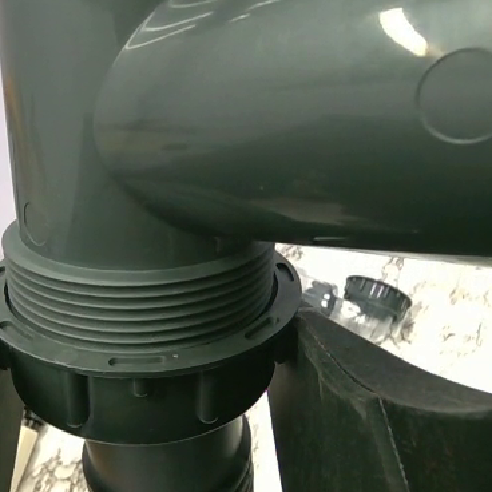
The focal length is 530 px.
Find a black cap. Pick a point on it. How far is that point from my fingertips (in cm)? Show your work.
Where the fingertips would meet: pixel (149, 289), depth ~ 14.9 cm
Black cap: pixel (377, 300), depth ~ 51.9 cm
Ahead = object depth - fingertip depth = 51.9 - 14.9 = 37.0 cm
Right of the fingertips ~ 21.1 cm
Down from the fingertips ~ 5.8 cm
Total distance = sqrt(ahead**2 + right**2 + down**2) = sqrt(37.0**2 + 21.1**2 + 5.8**2) = 43.0 cm
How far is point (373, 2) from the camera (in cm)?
6.4
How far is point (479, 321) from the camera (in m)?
0.530
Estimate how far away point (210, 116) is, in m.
0.077
